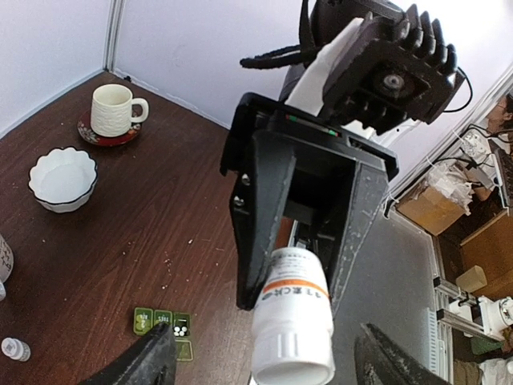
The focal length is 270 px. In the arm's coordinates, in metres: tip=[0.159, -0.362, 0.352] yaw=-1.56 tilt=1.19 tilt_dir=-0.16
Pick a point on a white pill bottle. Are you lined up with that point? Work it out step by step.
White pill bottle: at (292, 320)
Where the gripper would land if it went straight down: (266, 340)
Gap right in the image: about 0.004 m
Gap up in the image: about 0.005 m
Image right, in the arm's axes = (cos(yaw), sin(yaw)) = (cos(-1.56), sin(-1.56)) = (0.011, -1.000)
Image up, in the arm's axes = (-sin(yaw), cos(yaw)) = (1.000, 0.011)
Move = gap right * image right + gap up * image up = 0.004 * (0.011, -1.000) + 0.005 * (1.000, 0.011) = (0.005, -0.004) m
New position = tip + move = (0.159, -0.362) + (0.005, -0.004) = (0.164, -0.366) m
Length of the move = sqrt(0.005^2 + (-0.004)^2) = 0.006 m
Lined up (within 0.02 m)? 0.006 < 0.02, so yes
